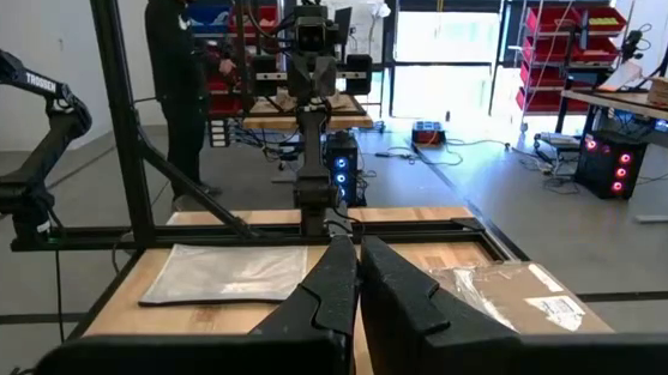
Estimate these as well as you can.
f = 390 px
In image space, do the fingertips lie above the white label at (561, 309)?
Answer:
Yes
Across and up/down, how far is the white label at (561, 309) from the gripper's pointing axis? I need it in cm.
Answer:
Right 26.3 cm, then down 23.6 cm
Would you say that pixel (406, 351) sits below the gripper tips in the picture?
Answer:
Yes
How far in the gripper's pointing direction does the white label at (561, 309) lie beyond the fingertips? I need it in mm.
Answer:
276 mm
